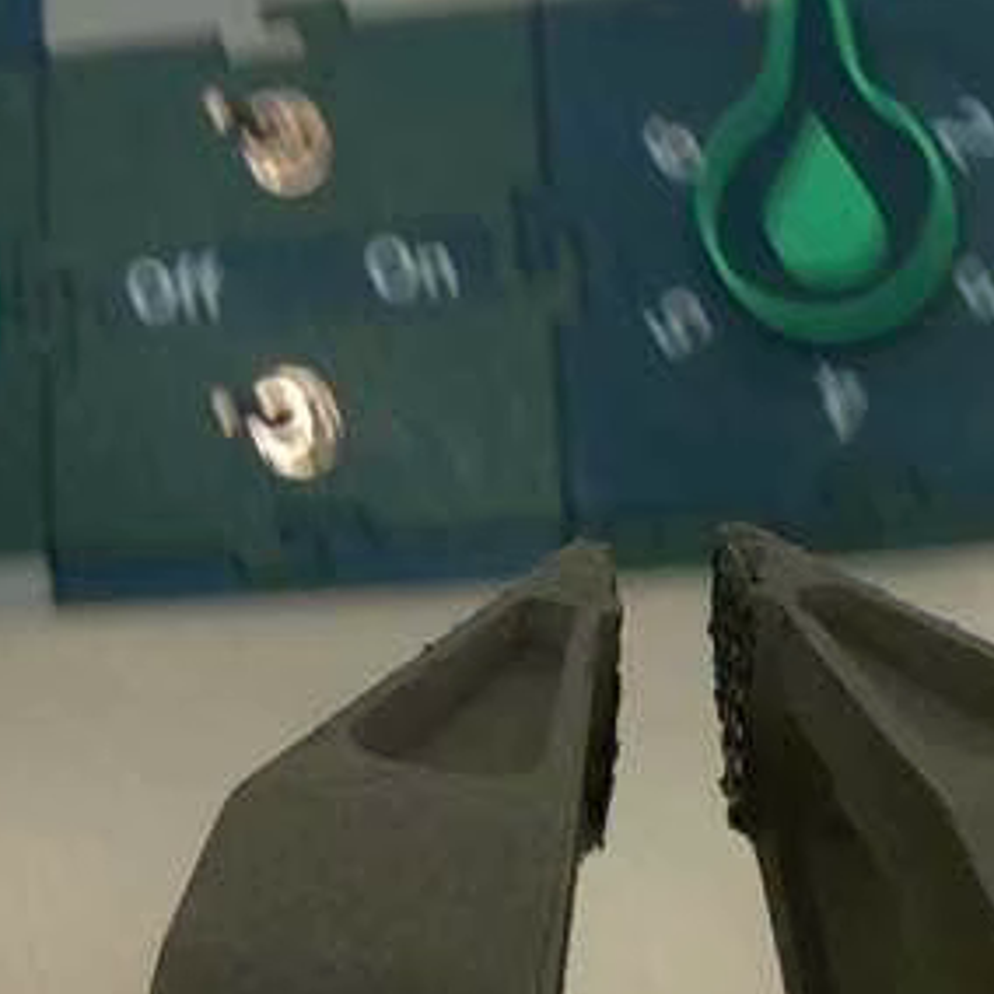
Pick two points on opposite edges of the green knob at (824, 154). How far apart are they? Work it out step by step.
True span ≈ 4.0 cm
Opposite edges: (698, 228), (904, 108)
Span in pixels = √((904 - 698)² + (228 - 108)²) = 238 px
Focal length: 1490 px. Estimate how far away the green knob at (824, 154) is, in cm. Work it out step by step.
Depth = focal length · true span / span in pixels = 1490 · 4.0 / 238 = 25.0 cm
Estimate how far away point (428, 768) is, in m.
0.09
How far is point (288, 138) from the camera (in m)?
0.29
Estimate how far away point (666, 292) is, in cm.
27.2
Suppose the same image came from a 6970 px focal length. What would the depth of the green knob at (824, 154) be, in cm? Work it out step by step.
Depth = focal length · true span / span in pixels = 6970 · 4.0 / 238 = 117.1 cm
